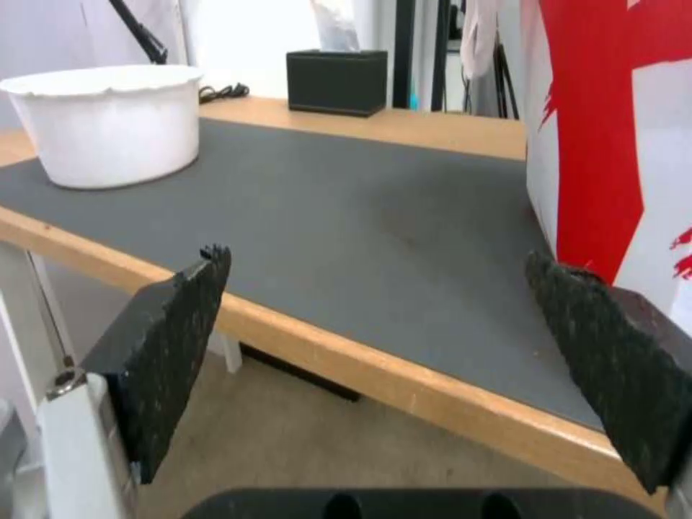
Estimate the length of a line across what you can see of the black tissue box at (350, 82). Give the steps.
True size ≈ 22.3 cm
Edges: (287, 82), (385, 83)
Size in pixels = √((385 − 287)² + (83 − 82)²) = 98 px
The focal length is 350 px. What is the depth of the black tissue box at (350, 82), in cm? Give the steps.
Distance from the camera = focal length × true size / size in pixels = 350 × 22.3 / 98 = 79.6 cm
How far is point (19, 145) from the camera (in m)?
0.621
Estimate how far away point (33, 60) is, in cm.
97.0
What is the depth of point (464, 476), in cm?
100.9
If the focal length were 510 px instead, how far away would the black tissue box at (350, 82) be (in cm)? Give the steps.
Distance from the camera = focal length × true size / size in pixels = 510 × 22.3 / 98 = 116.1 cm
